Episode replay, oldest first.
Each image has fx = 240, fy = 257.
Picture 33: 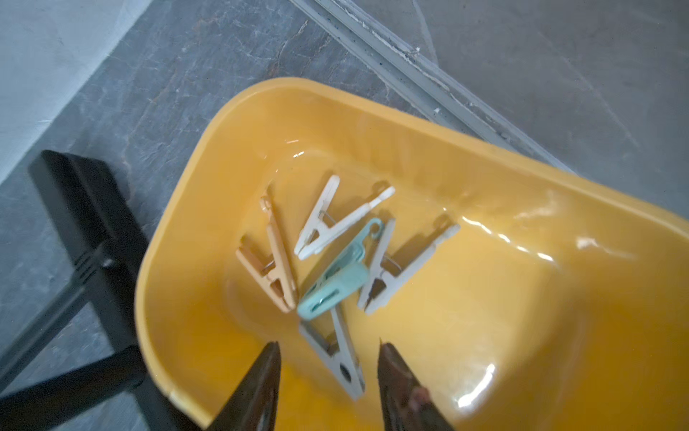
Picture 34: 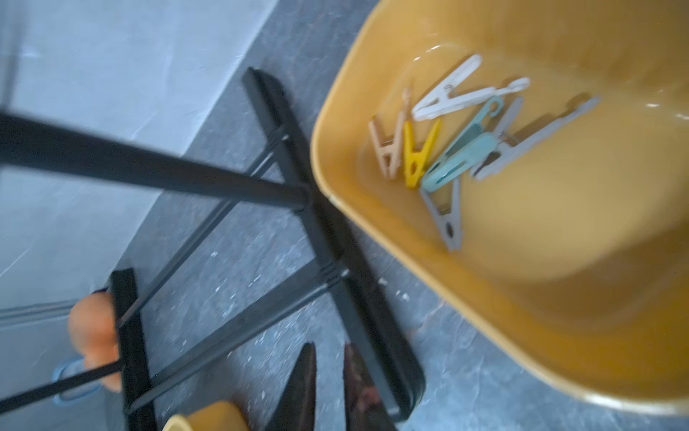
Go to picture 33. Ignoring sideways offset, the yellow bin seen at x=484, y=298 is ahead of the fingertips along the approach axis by 2 in.
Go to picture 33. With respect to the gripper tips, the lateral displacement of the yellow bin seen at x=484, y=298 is 4 in to the right.
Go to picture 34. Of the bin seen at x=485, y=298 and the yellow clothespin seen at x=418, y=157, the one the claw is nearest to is the bin.
